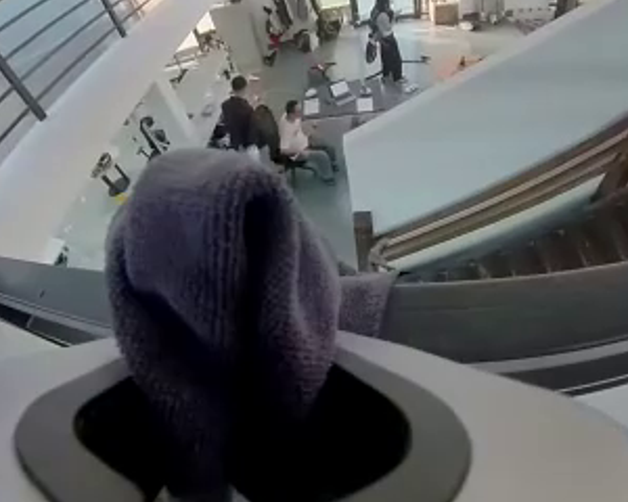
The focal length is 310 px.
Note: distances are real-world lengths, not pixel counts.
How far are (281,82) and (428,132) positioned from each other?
192.95 inches

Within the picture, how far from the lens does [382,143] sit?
1.916 m

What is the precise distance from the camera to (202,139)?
3.518m

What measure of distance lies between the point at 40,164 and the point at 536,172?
3305 mm

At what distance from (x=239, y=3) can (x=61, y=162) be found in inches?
249.77

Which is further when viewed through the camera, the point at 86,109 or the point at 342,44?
the point at 342,44

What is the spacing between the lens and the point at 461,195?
2.276 meters

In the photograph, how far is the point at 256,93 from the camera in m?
5.761

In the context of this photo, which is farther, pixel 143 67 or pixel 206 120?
pixel 206 120

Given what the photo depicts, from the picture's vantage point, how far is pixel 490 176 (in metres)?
2.111

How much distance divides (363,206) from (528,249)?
5.423 ft

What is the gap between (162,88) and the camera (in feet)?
8.373

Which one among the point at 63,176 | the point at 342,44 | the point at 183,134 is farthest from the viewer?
the point at 342,44

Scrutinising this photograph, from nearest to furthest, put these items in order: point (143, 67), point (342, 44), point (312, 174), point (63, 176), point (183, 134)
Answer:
point (63, 176) < point (143, 67) < point (183, 134) < point (312, 174) < point (342, 44)

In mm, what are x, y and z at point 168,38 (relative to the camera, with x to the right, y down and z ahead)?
(-1405, -2088, 2456)

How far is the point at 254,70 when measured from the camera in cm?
636.0

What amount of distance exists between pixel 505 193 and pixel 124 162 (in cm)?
595.4

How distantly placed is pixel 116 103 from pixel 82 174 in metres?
0.655

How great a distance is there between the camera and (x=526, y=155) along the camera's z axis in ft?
6.340

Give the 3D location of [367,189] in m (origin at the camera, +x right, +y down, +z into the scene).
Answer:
(0.390, -0.432, 2.266)

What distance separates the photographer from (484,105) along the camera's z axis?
1.635 meters

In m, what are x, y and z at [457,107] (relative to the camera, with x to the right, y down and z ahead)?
(0.850, -0.776, 1.663)
